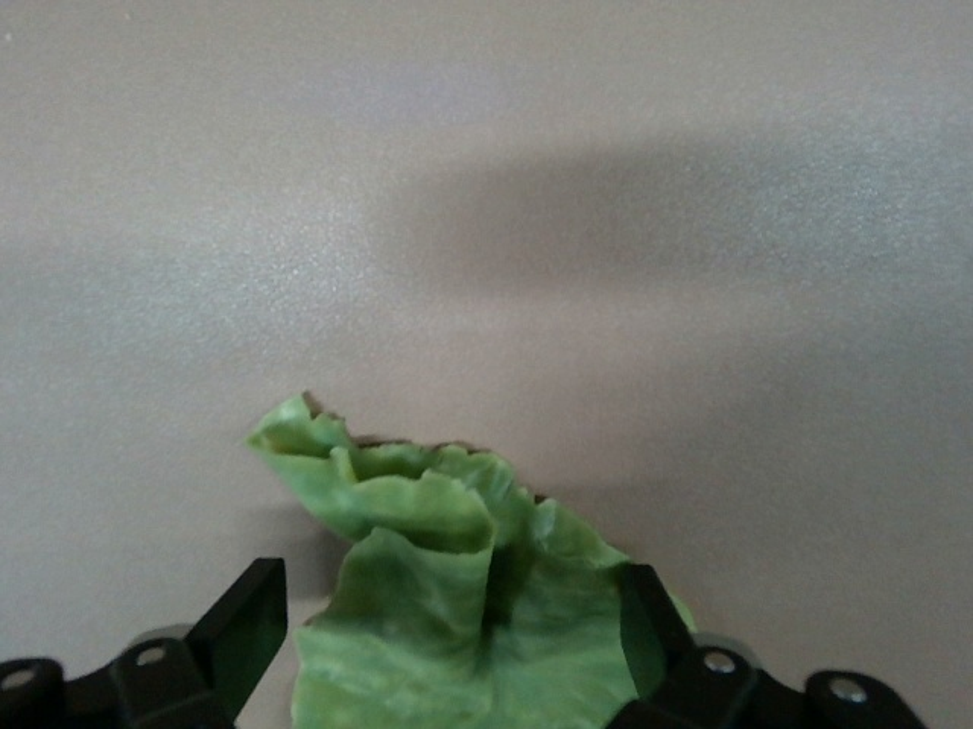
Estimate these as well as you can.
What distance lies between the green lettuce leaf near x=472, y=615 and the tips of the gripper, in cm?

1.9 cm

